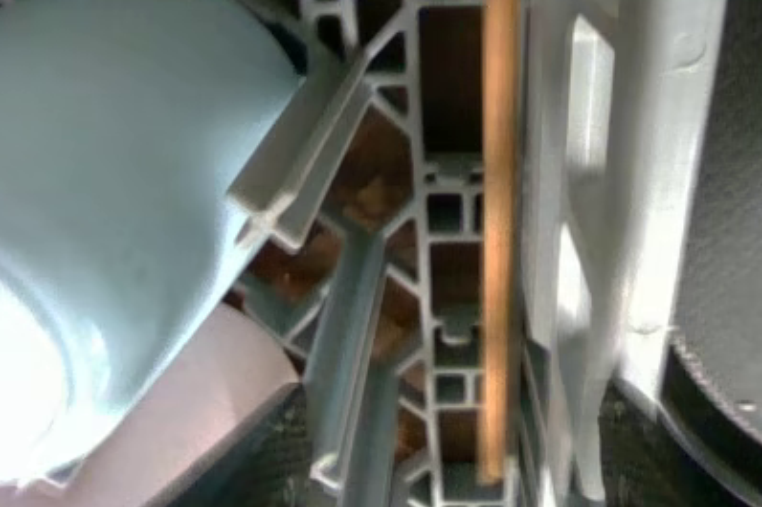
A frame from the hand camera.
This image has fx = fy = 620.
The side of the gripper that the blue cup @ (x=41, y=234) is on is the left.
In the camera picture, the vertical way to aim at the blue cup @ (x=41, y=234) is up.
